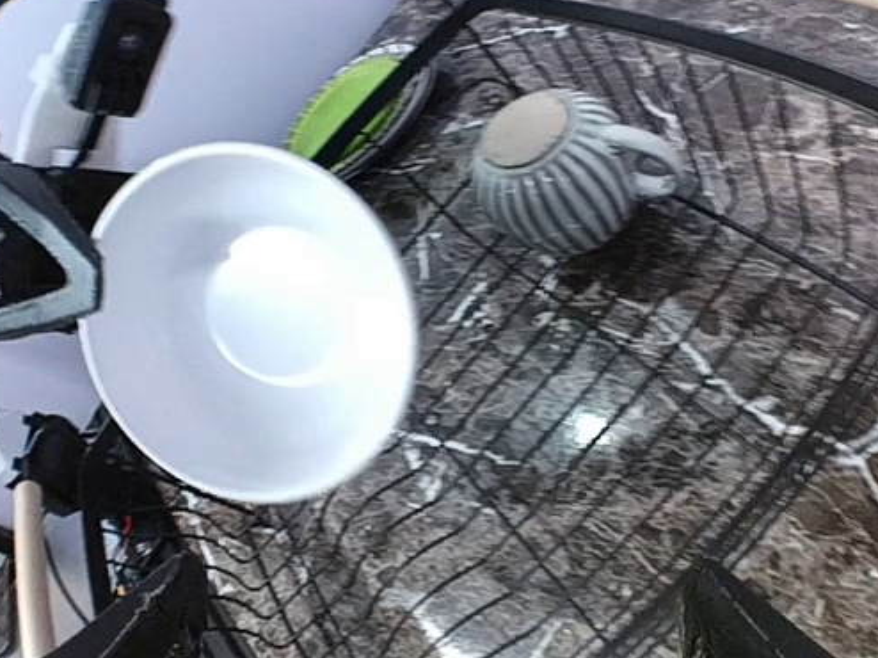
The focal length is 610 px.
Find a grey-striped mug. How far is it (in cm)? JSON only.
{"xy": [558, 185], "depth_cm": 32.4}
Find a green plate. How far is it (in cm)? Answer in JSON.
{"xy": [342, 93], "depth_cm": 64.7}
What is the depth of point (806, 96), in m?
0.357
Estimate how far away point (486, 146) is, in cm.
35.5
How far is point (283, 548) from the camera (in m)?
0.431
